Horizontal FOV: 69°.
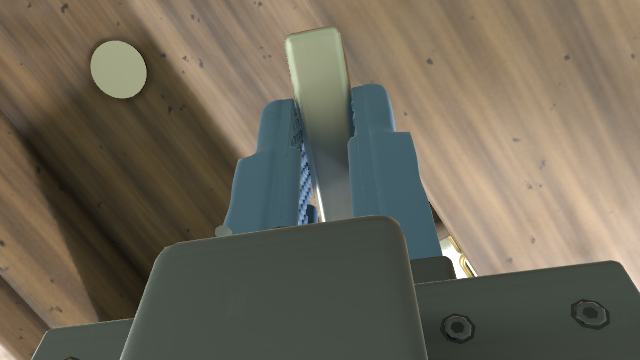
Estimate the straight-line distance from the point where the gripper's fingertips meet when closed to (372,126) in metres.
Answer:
0.032

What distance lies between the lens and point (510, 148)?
0.240 m

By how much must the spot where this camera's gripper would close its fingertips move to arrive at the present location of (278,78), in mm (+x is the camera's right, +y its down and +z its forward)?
(-40, -73, 261)

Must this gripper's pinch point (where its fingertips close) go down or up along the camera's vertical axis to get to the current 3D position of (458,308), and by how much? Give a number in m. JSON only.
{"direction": "down", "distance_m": 0.036}

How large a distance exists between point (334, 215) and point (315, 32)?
5.9 cm

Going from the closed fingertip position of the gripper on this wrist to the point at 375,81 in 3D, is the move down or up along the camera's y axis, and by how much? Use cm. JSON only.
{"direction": "up", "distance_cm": 3.1}

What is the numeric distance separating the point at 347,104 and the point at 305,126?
0.049ft

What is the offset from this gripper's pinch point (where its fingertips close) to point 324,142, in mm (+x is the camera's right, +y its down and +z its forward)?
(-2, 5, -7)

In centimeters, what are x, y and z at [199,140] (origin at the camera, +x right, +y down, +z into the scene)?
(-11.2, -3.7, 43.7)

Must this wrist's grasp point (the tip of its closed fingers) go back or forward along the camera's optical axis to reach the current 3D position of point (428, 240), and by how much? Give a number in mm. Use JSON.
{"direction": "back", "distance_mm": 65}

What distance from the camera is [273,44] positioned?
0.410 m

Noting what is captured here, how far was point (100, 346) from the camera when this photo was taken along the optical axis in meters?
0.077

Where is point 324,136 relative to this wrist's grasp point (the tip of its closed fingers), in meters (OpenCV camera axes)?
(-0.002, 0.004, -0.007)

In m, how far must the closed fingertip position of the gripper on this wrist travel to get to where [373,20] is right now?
0.092

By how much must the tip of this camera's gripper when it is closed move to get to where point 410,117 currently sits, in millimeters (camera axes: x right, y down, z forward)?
(42, -14, 80)

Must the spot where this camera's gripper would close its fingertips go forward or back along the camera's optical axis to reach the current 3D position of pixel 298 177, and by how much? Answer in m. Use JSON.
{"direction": "back", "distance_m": 0.037}

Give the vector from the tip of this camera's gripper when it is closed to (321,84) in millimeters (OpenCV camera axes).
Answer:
(-3, -12, -12)

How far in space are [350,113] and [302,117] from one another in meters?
0.015

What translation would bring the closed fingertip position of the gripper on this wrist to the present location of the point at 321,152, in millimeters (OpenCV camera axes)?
(-3, 9, -6)

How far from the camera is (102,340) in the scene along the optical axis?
0.254 ft
